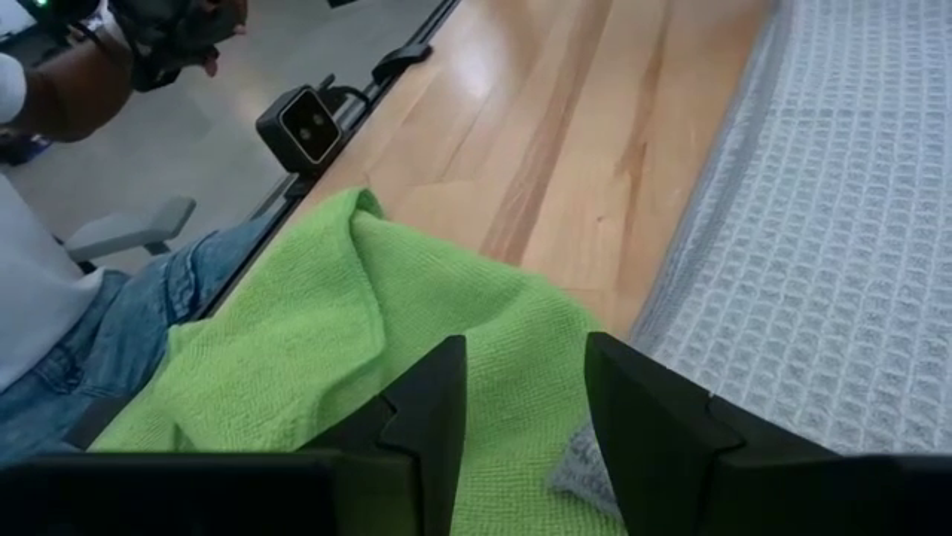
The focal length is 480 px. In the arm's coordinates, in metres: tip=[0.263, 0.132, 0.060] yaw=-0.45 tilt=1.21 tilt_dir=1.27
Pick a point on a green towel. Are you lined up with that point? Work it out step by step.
Green towel: pixel (372, 328)
Where the gripper would land if lowered straight down: (568, 437)
Error right in the image ≈ -0.072 m
Error up in the image ≈ 0.059 m
Image right, in the arm's axes = (cos(yaw), sin(yaw)) = (cos(-0.45), sin(-0.45)) = (0.900, -0.435)
Image up, in the arm's axes = (-sin(yaw), cos(yaw)) = (0.435, 0.900)
Move = error right × image right + error up × image up = -0.072 × (0.900, -0.435) + 0.059 × (0.435, 0.900) = (-0.039, 0.084) m
New position = tip + move = (0.263, 0.132) + (-0.039, 0.084) = (0.224, 0.216) m
Distance to move = √((-0.039)² + 0.084²) = 0.093 m
Lined up (within 0.02 m)? 0.093 ≥ 0.02, so no
